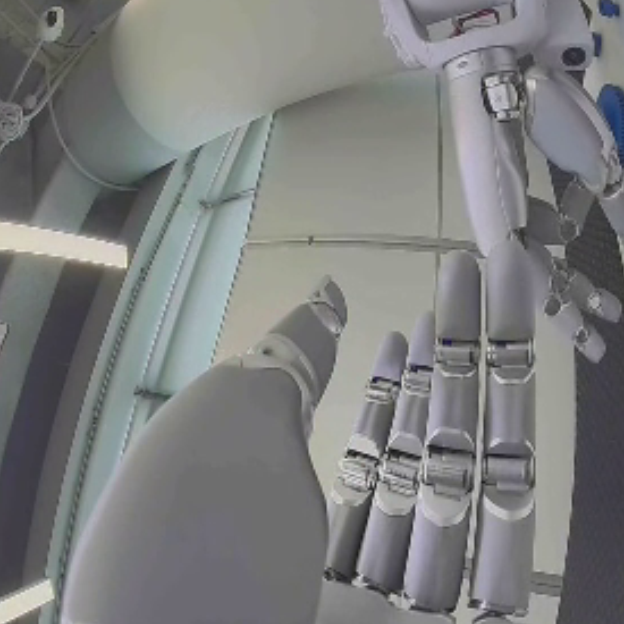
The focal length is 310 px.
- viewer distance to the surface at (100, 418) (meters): 1.37
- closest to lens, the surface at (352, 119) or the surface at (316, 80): surface at (316, 80)
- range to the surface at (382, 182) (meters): 1.20
